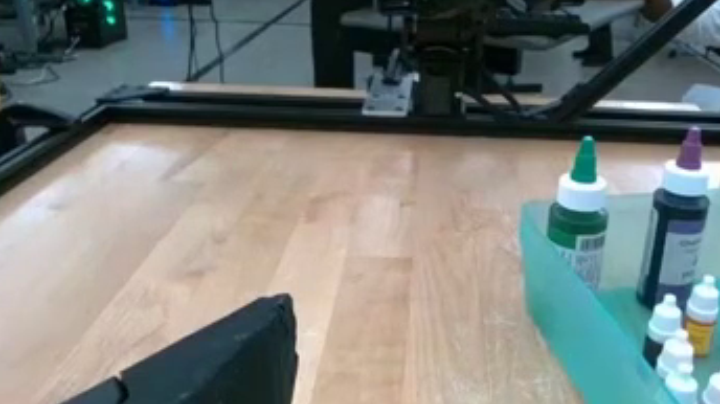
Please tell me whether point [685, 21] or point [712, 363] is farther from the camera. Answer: point [685, 21]
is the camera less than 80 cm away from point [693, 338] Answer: yes
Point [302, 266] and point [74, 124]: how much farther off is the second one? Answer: approx. 25.6 cm
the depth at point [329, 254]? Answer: approx. 50.4 cm
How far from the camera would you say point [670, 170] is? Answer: approx. 38.8 cm
